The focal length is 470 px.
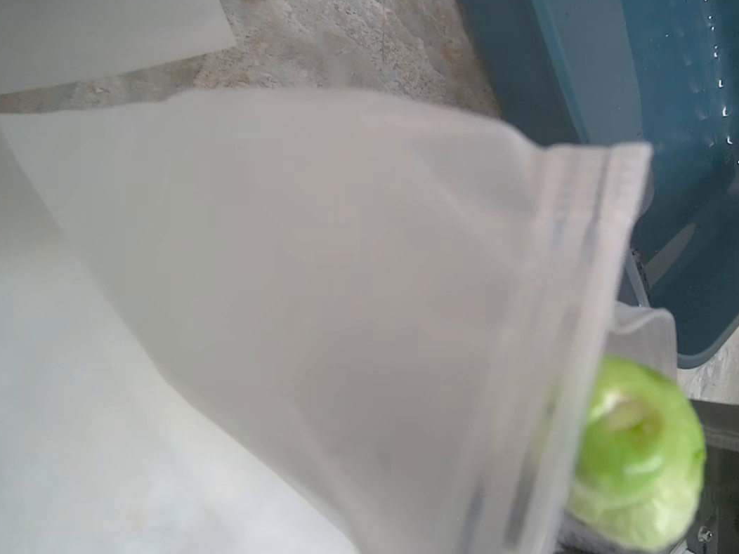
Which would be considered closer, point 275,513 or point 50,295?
point 50,295

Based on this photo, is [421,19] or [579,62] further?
[579,62]

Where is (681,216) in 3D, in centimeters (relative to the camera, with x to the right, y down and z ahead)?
(24.0, -4.4, 32.3)

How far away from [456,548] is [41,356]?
16.9cm

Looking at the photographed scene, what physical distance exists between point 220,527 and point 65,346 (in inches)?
3.60

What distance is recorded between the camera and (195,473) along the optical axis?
21.1 cm

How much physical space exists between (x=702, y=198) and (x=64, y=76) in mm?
389

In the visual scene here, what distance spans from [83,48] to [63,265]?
71mm

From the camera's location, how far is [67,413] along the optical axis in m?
0.194

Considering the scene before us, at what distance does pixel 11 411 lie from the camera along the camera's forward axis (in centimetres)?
18.8

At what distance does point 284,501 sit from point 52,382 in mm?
100

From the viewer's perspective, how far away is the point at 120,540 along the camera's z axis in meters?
0.202

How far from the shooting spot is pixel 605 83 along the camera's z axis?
0.949 ft

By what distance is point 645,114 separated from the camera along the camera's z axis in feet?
1.004

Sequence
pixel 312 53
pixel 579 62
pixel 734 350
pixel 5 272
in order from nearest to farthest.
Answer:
pixel 5 272
pixel 312 53
pixel 579 62
pixel 734 350

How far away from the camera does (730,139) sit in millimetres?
337

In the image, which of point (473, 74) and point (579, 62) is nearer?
point (473, 74)

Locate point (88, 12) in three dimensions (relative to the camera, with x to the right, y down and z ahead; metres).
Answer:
(-0.094, -0.086, 0.190)

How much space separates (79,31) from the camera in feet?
0.623

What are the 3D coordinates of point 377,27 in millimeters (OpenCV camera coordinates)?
(6, -111, 230)

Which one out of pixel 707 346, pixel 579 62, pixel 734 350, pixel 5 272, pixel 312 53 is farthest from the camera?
pixel 734 350

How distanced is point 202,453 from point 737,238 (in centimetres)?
35.9

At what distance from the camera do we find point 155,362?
0.649 ft
